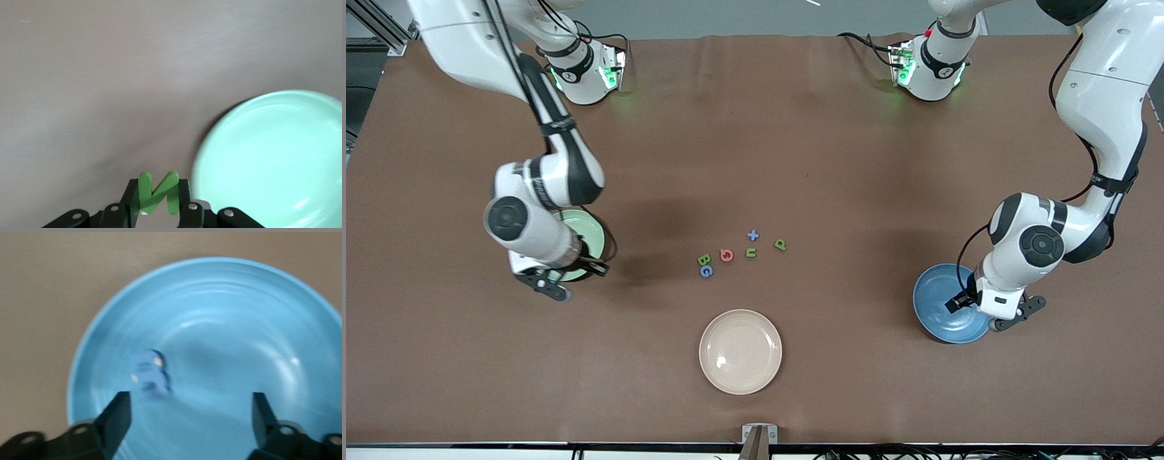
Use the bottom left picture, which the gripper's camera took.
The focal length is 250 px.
How far does the camera sit from the blue plate at [307, 325], in centimeters?
=> 17.3 centimetres from the camera.
Could you tell me how far to the left or right the blue plate at [307, 325] is from the fingers, in centimeters?
=> 8.0 centimetres right, more or less.
how to center the jaws on the blurred pale blue letter at [150, 374]? left or right, up or down, how much
Answer in centimeters.
=> Needs 3.0 centimetres left and 1.9 centimetres up to point at the blurred pale blue letter at [150, 374].
